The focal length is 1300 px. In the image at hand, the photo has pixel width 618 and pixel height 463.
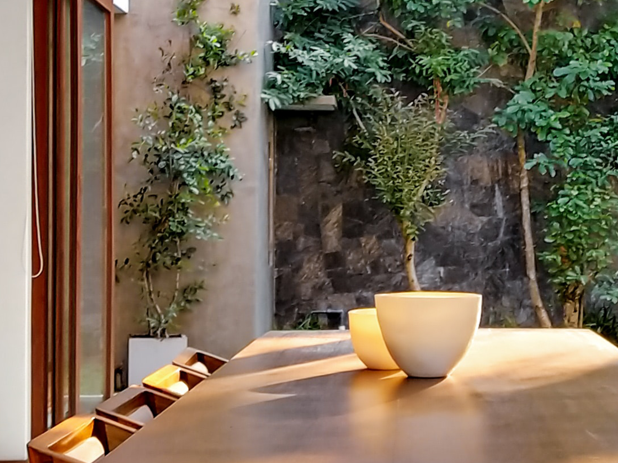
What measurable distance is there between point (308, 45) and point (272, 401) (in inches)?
231

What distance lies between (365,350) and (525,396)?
0.52 m

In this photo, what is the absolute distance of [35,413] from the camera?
5388 millimetres

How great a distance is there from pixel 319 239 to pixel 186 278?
39.6 inches

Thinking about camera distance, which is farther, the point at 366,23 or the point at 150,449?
the point at 366,23

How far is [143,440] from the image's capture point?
204 cm

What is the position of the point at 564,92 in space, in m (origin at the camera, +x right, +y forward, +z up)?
(1.60, 8.03, 0.87)

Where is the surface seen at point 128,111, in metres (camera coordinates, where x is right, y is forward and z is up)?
(-1.04, 7.63, 0.70)

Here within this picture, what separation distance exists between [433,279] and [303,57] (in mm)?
1635

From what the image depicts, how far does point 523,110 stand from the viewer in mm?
8054

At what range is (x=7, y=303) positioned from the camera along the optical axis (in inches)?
209

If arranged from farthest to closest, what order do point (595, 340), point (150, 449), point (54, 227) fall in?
point (54, 227)
point (595, 340)
point (150, 449)

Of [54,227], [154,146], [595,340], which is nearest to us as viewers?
[595,340]

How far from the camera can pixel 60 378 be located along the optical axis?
563 cm

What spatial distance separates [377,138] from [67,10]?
115 inches

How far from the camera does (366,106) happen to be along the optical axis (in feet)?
26.7

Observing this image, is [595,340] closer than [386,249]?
Yes

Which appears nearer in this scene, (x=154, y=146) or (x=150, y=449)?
(x=150, y=449)

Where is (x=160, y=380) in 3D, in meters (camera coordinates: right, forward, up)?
(-0.33, 2.97, -0.33)

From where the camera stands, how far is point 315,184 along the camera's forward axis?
823cm

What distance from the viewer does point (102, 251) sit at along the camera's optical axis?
646 cm

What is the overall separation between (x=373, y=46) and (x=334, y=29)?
0.88 feet

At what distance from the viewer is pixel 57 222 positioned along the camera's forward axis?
555 centimetres
